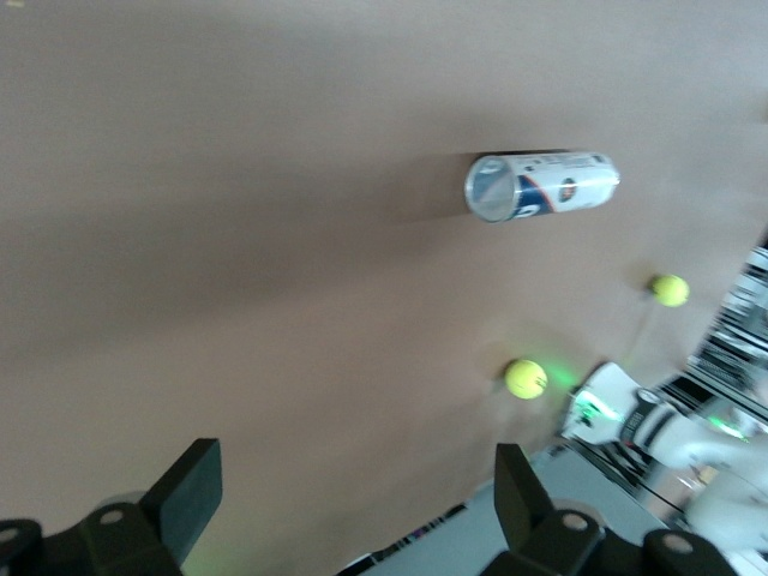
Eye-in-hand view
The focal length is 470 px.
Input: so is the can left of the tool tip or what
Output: No
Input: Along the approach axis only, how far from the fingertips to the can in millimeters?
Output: 362
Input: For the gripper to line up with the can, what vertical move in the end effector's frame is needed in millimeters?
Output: 149 up
